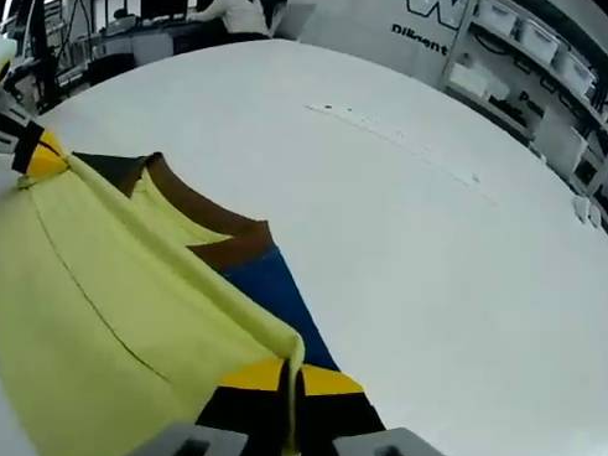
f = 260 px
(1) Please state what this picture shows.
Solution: The picture shows black and yellow robotic grippers holding a yellow garment with brown and blue parts over a white table.
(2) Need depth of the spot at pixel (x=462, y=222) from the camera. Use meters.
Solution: 0.228m
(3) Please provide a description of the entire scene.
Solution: A predominantly yellow garment with a brown neckline and a blue section lies on a broad white surface, with black and yellow gripper tips in contact with it. In the background, there are shelves holding pale bins on the right, and part of a person in light clothing near dark furniture on the left.
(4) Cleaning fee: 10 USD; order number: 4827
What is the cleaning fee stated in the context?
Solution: The cleaning fee is 10 USD.
